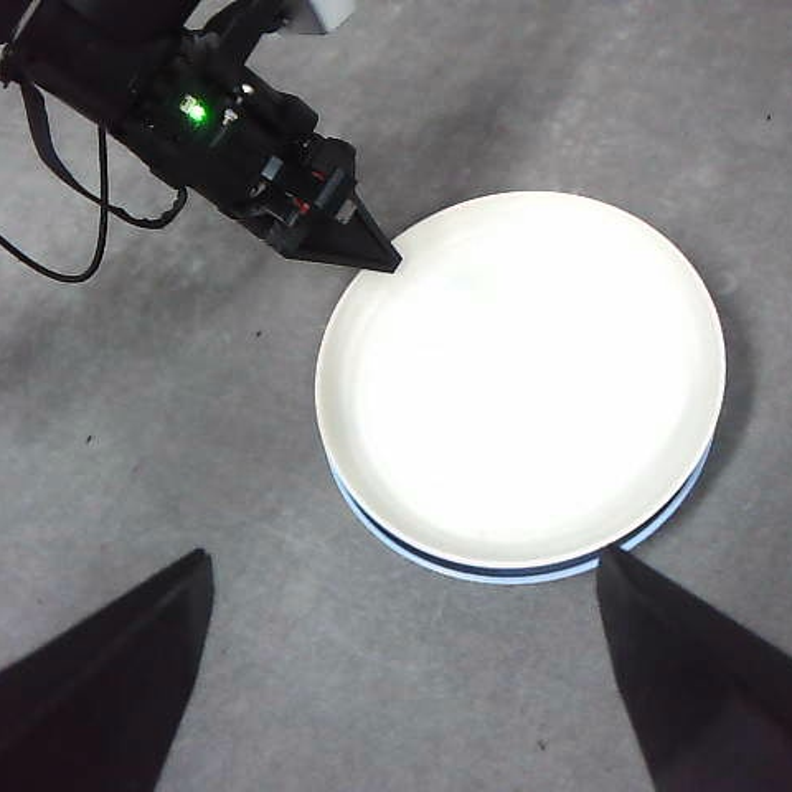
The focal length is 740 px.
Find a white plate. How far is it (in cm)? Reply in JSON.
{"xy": [520, 386], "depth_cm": 39.7}
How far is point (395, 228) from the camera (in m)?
0.485
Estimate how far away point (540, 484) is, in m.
0.370
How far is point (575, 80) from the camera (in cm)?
51.3
